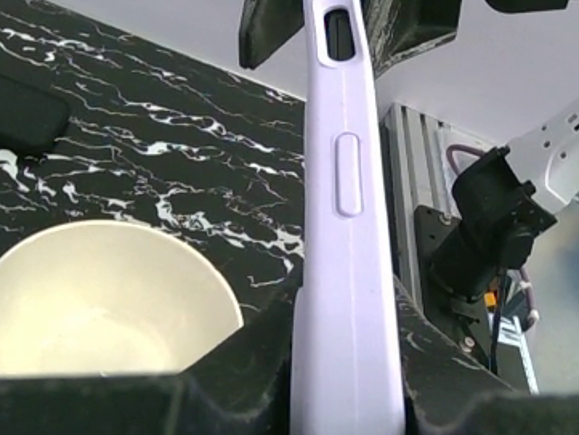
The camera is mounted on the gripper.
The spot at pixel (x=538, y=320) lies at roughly 64.8 cm from the camera.
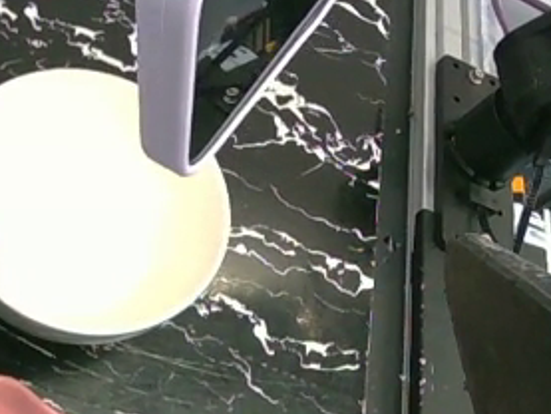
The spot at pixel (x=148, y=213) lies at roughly 46.5 cm from the camera.
